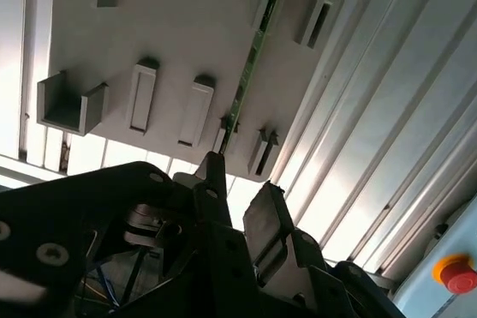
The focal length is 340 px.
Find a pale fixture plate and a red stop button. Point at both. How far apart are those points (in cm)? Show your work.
Pale fixture plate: at (176, 44), depth ~ 26.3 cm
Red stop button: at (458, 274), depth ~ 30.4 cm
Offset in the image plane ~ 31.3 cm
Depth offset = 30.4 - 26.3 = 4.1 cm
Straight-line distance = sqrt(offset in the image plane**2 + depth offset**2) = sqrt(31.3**2 + 4.1**2) = 31.6 cm
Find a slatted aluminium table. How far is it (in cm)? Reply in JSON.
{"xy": [347, 138], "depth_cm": 30.4}
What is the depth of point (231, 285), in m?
0.079
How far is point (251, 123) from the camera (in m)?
0.294
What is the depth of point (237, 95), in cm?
27.9
